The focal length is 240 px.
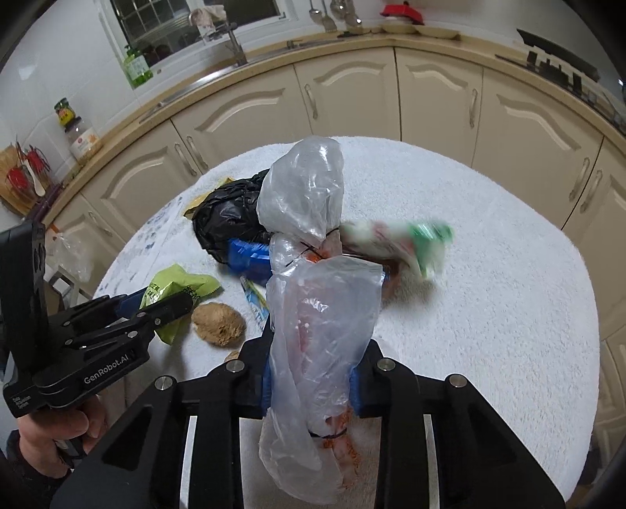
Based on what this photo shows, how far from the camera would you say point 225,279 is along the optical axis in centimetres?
19.9

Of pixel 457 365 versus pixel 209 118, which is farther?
pixel 209 118

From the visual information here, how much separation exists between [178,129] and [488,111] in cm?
98.2

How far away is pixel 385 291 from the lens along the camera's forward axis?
0.15m

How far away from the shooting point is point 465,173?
0.21 meters

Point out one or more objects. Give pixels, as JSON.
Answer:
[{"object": "green bottle", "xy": [136, 66]}, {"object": "tied clear plastic bag", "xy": [313, 298]}]

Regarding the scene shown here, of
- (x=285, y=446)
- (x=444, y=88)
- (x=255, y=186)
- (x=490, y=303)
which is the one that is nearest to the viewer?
(x=285, y=446)

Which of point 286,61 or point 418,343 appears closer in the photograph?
point 418,343

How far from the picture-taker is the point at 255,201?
0.559ft

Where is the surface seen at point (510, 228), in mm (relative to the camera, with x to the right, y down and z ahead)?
(179, -25, 155)

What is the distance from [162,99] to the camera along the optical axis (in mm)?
872

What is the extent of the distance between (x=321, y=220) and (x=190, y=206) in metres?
0.20

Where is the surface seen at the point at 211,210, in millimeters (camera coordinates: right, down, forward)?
(-71, -34, 167)

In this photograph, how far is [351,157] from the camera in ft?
0.84

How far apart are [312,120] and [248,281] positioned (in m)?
0.80

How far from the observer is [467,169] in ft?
0.68

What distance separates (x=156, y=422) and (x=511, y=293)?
209 millimetres

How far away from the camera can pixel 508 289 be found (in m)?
0.13
